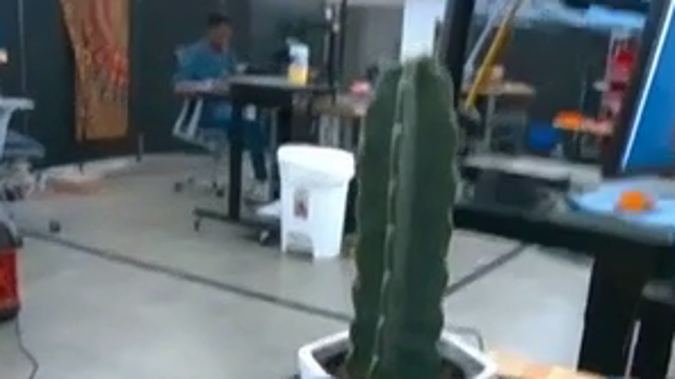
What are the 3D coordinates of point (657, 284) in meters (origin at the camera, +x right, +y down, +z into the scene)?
(0.458, 0.134, 1.007)

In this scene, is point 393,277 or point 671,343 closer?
point 393,277

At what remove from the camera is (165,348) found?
2.961m

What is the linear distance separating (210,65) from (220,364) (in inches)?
118.03

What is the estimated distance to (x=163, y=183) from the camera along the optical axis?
5826 millimetres

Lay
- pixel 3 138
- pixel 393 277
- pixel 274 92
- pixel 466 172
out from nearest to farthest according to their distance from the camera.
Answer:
pixel 393 277
pixel 466 172
pixel 3 138
pixel 274 92

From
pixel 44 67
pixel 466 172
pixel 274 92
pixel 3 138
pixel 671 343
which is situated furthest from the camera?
pixel 44 67

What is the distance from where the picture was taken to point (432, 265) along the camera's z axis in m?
0.492

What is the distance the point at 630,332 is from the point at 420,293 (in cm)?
68.8

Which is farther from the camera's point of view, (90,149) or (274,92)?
(90,149)

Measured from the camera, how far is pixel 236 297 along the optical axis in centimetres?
358.8

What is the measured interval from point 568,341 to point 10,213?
3389 millimetres

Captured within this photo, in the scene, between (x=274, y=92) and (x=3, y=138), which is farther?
(x=274, y=92)

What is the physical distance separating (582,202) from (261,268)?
10.024 ft

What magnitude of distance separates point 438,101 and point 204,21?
5.579m

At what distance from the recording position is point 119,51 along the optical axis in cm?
573.7

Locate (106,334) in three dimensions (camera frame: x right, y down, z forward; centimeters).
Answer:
(-93.7, 59.7, 306.1)

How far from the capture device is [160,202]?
5375 mm

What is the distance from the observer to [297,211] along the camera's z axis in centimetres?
437.2

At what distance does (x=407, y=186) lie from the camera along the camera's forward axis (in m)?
0.484

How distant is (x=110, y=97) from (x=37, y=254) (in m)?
1.977

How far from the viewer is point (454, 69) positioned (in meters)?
1.237

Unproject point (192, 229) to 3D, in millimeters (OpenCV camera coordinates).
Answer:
(-896, 264, 4753)
